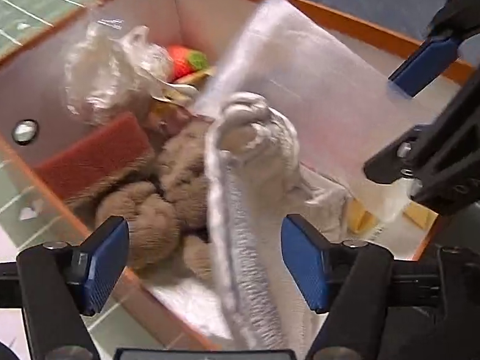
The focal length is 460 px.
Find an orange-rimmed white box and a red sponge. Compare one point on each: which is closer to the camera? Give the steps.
Orange-rimmed white box: pixel (331, 14), depth: about 29.7 cm
Red sponge: pixel (96, 158), depth: about 25.0 cm
Depths: 25.0 < 29.7
Closer to the camera: red sponge
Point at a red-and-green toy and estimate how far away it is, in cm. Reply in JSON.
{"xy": [188, 61], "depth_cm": 39.0}
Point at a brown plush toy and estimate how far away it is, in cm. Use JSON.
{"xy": [166, 191], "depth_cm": 25.5}
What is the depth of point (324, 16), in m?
0.30
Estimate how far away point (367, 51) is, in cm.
28.8
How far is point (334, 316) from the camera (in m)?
0.07
